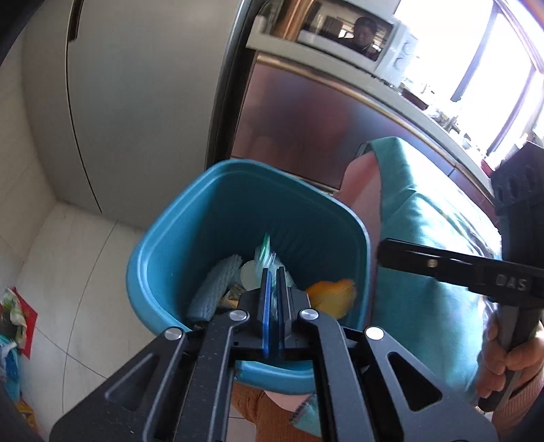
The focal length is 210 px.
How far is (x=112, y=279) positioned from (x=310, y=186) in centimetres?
86.4

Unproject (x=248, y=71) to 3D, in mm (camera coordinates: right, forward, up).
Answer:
(-61, 416, 364)

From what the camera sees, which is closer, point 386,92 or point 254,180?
point 254,180

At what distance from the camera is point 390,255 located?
4.91 inches

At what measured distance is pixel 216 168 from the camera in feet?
0.69

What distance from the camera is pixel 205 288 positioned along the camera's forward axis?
0.877ft

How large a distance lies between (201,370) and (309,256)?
25.4cm

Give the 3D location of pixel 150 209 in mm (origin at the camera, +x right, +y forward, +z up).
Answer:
(-455, 679, 42)

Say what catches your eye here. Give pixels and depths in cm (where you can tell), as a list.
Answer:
- green wrapper [263, 253]
- teal trash bin [159, 245]: 14.9 cm
- grey fridge [135, 95]: 35.4 cm
- orange peel [331, 292]
- blue-grey scrubber [214, 292]: 26.7 cm

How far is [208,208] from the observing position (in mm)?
221

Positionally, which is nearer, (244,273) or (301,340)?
(301,340)

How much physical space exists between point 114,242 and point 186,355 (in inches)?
37.95

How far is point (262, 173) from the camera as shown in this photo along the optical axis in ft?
0.77

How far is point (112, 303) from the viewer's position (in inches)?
23.39

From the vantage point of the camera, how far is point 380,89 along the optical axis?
0.40 m

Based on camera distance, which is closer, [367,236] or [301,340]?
[301,340]

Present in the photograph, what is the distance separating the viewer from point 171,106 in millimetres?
389

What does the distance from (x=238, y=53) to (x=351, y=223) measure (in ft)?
1.41
